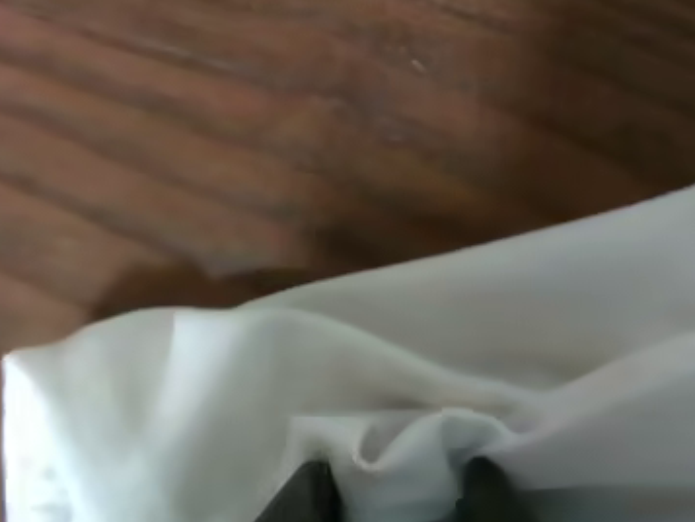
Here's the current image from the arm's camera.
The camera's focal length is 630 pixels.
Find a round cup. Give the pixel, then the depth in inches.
This image doesn't seem to have a round cup in it.
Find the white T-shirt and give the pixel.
692,347
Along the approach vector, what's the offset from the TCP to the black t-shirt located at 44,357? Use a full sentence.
I don't see the black t-shirt anywhere in the frame.
